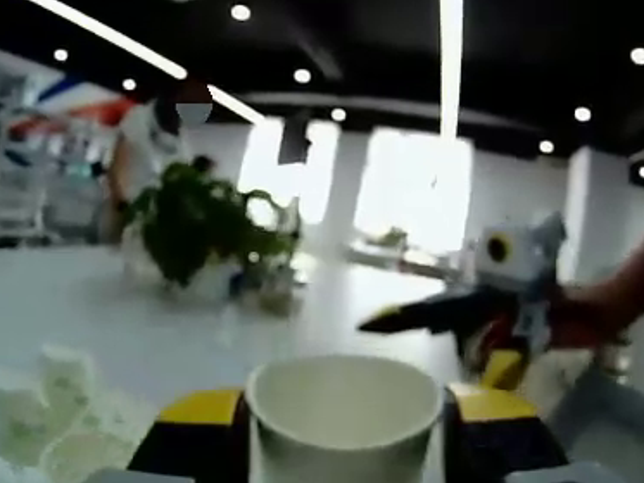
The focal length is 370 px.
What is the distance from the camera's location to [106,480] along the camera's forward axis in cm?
5.9

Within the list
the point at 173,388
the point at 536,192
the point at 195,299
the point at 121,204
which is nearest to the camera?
the point at 173,388

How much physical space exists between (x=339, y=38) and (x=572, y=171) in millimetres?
3762

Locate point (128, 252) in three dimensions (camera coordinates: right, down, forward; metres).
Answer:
(-0.463, 0.028, 0.797)

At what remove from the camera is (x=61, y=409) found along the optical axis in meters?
0.22

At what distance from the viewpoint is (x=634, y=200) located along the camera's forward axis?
3.62m

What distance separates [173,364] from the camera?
0.47 meters

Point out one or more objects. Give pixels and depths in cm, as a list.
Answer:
- upright paper cup [344, 466]: 8.4 cm

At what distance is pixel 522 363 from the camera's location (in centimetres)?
26.9

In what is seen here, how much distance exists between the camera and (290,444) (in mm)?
88

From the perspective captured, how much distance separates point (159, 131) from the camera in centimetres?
153.2

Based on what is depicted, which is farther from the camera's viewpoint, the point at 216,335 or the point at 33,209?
the point at 33,209

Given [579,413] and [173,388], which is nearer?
[579,413]

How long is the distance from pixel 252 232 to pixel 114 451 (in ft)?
2.02

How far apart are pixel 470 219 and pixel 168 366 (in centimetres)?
532.2

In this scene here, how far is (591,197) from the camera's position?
383.9 centimetres

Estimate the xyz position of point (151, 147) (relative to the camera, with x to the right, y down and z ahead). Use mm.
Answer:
(-771, -417, 1494)

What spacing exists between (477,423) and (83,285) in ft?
2.75
